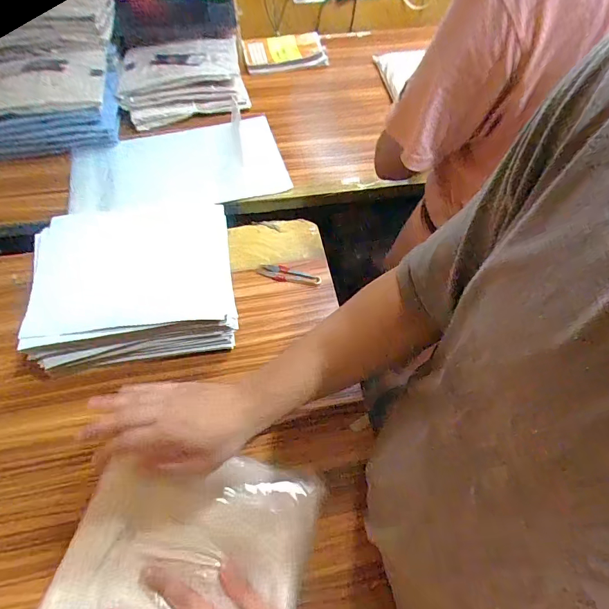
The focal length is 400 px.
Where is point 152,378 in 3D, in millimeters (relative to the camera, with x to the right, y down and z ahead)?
(-210, 102, 546)

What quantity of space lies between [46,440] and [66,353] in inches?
4.47

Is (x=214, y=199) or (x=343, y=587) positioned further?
(x=214, y=199)

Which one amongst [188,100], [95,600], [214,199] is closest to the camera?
[95,600]

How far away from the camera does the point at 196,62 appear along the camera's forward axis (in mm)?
808

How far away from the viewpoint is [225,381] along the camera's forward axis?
549 millimetres

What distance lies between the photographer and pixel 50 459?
487 millimetres

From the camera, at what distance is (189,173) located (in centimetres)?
92.1

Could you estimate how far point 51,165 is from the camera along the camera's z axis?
76.8 centimetres

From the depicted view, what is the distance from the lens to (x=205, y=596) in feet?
1.306

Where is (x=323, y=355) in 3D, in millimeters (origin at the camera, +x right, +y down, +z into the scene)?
(20, 53, 412)

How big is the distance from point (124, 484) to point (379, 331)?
323 millimetres

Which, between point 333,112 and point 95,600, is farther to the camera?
point 333,112

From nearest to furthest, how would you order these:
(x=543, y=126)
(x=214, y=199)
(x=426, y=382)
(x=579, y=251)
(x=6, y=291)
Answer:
1. (x=579, y=251)
2. (x=543, y=126)
3. (x=426, y=382)
4. (x=6, y=291)
5. (x=214, y=199)

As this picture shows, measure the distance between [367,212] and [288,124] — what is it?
0.887 feet

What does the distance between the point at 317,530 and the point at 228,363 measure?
0.239m

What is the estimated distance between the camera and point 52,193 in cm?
69.9

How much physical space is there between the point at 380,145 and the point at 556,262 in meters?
0.435

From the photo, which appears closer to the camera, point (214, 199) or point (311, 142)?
point (311, 142)

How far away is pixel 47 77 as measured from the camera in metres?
0.706

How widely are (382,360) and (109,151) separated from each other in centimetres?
70.4

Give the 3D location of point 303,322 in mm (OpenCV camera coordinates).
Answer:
(-2, 28, 600)

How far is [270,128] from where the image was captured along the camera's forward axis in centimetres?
87.0
